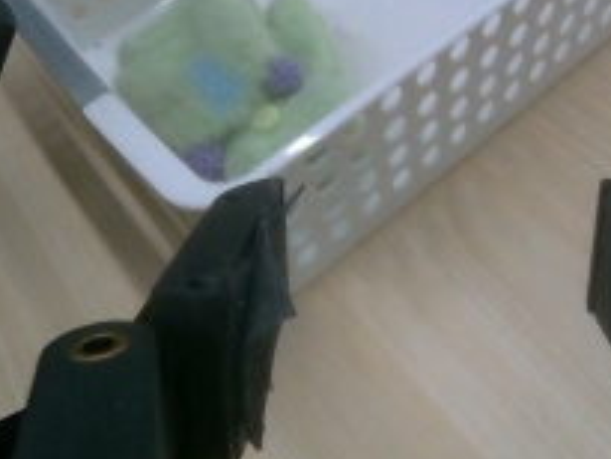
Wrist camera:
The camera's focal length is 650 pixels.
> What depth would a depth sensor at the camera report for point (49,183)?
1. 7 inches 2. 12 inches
2
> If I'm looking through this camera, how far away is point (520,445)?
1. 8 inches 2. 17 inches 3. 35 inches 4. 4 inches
1
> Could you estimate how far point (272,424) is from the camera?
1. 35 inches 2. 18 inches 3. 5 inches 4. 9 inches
4
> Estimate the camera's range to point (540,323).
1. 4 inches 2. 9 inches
2
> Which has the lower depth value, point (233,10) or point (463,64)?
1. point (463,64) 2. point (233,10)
1
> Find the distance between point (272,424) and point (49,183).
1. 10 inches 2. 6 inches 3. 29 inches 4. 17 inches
2
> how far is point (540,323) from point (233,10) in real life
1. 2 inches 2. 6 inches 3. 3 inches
2
